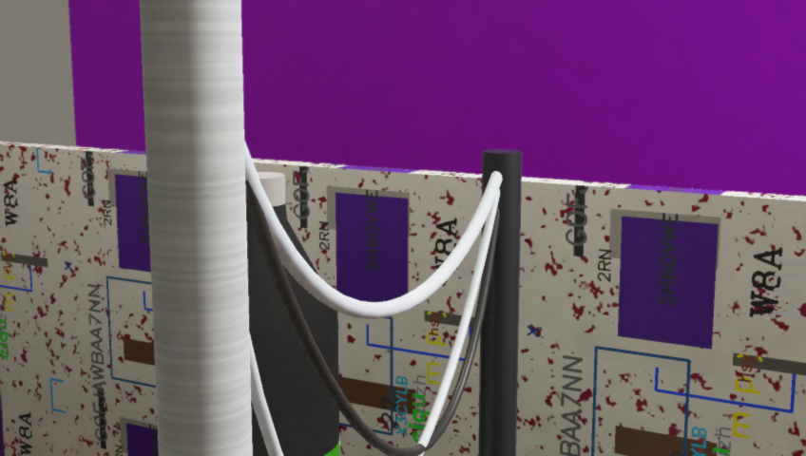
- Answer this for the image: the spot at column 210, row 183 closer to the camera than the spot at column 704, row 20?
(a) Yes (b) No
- (a)
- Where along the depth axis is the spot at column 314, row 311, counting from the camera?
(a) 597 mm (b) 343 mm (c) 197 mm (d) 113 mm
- (a)
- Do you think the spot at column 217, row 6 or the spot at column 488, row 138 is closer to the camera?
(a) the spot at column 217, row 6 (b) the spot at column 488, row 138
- (a)
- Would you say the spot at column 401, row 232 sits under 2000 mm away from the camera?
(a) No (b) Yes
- (b)
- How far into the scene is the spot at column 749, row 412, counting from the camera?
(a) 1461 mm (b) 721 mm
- (b)
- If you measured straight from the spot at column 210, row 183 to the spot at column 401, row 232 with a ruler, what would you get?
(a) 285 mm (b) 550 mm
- (b)
